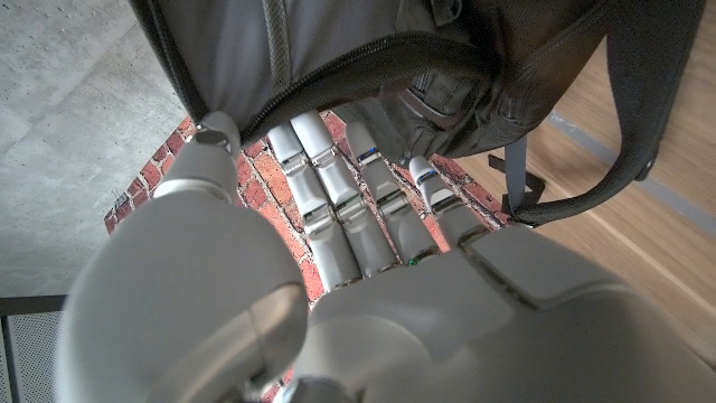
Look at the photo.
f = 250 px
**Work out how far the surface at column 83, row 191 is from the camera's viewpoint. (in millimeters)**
936 millimeters.

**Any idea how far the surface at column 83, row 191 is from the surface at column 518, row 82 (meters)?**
1.362 meters.

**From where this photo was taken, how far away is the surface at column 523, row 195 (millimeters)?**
319 millimeters.

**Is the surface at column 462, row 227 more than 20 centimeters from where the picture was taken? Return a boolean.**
False

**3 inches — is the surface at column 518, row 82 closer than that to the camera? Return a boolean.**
False

